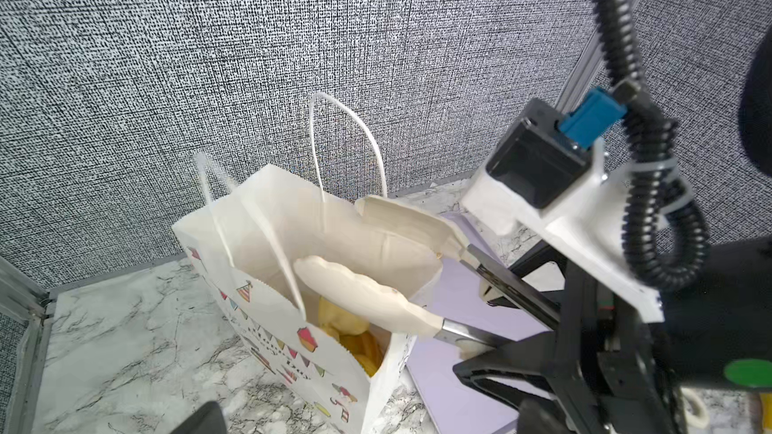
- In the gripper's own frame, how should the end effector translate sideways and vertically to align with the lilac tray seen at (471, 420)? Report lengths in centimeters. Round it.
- Move 15 cm to the right and 31 cm down.
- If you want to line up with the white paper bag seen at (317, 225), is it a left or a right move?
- Left for the white paper bag seen at (317, 225).
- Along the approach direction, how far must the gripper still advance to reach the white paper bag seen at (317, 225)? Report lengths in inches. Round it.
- About 9 in.
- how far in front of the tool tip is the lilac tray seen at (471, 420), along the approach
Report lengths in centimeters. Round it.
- That'd be 21 cm.
